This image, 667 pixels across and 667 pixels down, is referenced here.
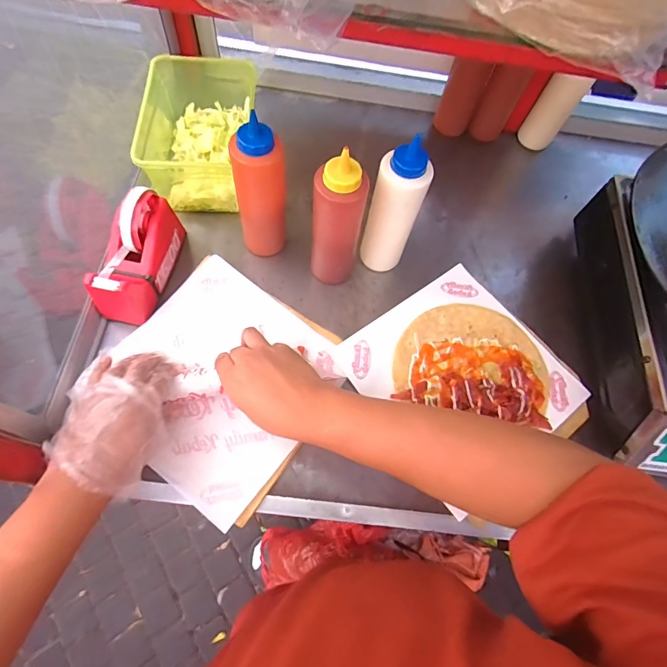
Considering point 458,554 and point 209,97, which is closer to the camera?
point 209,97

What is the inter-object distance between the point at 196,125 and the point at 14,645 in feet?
2.19

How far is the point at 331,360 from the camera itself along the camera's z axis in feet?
1.74

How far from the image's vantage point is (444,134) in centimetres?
72.9

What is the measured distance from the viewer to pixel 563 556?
0.30 metres

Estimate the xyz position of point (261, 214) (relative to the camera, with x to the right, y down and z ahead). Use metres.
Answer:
(-0.093, -0.152, 0.525)

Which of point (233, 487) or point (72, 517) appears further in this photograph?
point (233, 487)

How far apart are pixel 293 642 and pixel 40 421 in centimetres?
34.2

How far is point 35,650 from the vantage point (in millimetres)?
1215

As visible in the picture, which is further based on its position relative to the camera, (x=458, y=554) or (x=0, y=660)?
(x=458, y=554)

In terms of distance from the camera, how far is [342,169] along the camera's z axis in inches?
16.52

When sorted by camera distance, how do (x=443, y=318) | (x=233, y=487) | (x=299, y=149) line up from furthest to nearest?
1. (x=299, y=149)
2. (x=443, y=318)
3. (x=233, y=487)

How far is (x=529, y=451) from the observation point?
0.34 m

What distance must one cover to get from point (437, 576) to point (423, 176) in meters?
0.42

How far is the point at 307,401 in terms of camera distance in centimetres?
39.6

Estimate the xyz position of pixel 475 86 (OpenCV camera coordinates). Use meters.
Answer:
(0.222, -0.388, 0.644)

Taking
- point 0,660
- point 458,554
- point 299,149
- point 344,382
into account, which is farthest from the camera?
point 458,554

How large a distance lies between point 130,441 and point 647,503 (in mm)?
436

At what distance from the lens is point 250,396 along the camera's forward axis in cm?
41.2

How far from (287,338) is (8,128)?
2.42 metres

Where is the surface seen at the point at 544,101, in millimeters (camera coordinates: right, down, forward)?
(345, -379, 671)

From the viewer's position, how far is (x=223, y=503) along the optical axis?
1.491ft

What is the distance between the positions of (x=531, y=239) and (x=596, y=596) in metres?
0.54
